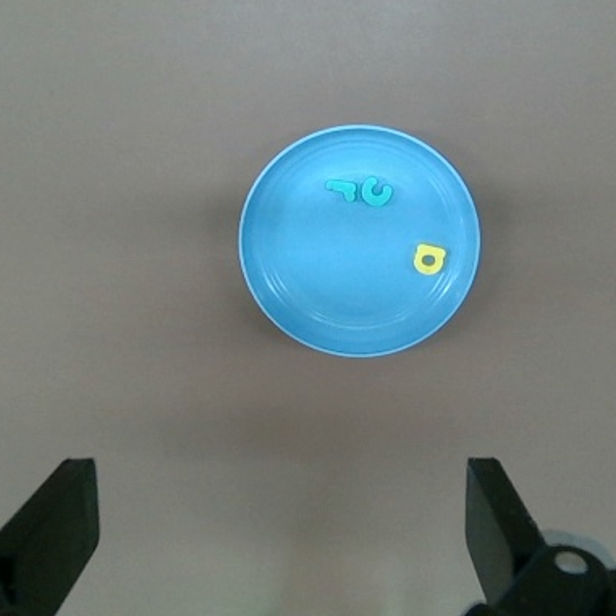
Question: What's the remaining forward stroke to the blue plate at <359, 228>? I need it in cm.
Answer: 37.3 centimeters

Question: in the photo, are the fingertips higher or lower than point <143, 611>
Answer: higher

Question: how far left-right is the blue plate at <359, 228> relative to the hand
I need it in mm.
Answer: right 40 millimeters

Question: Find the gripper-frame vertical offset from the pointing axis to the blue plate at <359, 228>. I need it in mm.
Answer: up 35 millimeters

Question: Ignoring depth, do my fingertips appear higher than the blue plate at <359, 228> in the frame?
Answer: no

